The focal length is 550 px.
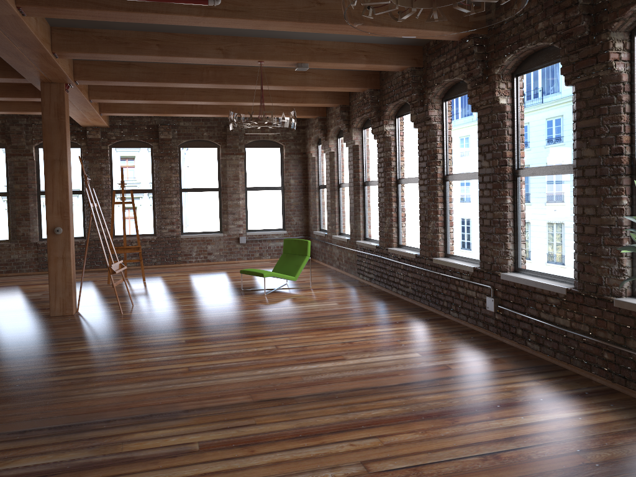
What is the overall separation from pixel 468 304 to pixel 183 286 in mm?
5249

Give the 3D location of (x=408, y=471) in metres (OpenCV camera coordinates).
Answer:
(0.50, 1.42, 3.02)

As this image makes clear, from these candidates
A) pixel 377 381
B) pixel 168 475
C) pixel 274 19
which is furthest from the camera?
pixel 274 19

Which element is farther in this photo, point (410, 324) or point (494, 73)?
point (410, 324)

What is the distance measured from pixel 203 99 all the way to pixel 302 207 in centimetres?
461

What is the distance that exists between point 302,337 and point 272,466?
2801 mm

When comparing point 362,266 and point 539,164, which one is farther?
point 362,266

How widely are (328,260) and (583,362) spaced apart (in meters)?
7.39

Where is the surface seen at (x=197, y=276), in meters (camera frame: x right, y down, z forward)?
(-2.34, 1.23, 10.65)

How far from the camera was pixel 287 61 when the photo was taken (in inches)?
259

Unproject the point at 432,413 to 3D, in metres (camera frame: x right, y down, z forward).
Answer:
(0.79, 1.39, 3.81)

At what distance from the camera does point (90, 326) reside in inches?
263

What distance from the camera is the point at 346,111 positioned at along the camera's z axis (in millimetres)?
9852

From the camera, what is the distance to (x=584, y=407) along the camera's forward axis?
12.6ft

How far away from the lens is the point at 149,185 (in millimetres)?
12374

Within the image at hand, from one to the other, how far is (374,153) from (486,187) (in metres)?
3.77

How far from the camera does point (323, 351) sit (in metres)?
5.36

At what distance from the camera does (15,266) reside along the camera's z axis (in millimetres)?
11531

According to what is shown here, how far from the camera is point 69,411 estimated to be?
4000 millimetres

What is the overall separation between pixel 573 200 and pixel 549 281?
821 millimetres

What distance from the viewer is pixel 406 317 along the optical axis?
22.1ft

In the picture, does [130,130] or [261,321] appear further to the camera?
[130,130]

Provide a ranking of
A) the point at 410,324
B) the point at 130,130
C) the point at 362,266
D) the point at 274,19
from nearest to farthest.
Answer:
the point at 274,19
the point at 410,324
the point at 362,266
the point at 130,130
